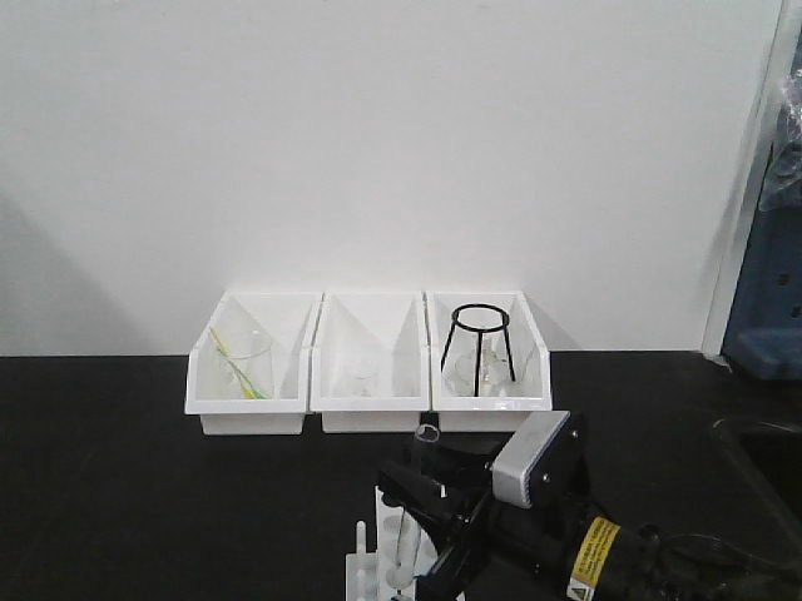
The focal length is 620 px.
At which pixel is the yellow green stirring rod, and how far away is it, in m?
(248, 387), 0.901 m
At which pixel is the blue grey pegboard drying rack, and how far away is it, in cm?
(763, 331), 97.8 cm
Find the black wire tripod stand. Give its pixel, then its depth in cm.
(456, 323), 98.1 cm
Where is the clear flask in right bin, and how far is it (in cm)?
(460, 376), 94.1 cm
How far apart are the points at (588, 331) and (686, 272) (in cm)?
17.7
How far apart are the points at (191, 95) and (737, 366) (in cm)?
91.7
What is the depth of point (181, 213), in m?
0.923
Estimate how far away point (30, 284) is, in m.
0.961
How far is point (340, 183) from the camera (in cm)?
90.5
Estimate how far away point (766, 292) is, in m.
0.956
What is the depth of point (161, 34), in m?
0.826
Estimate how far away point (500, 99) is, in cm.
86.1
